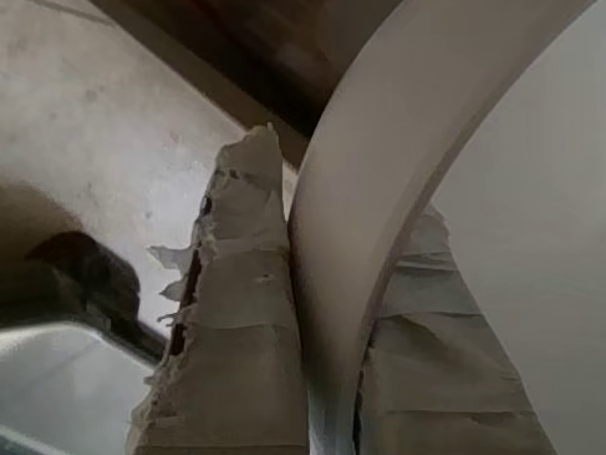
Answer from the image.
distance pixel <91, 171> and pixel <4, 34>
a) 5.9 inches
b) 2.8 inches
a) 5.9 inches
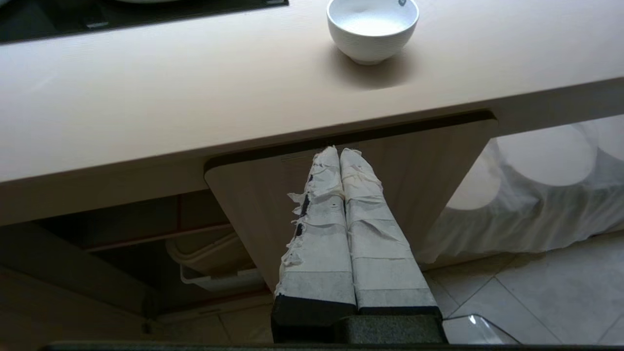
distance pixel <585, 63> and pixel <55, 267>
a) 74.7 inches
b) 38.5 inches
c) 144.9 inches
b) 38.5 inches
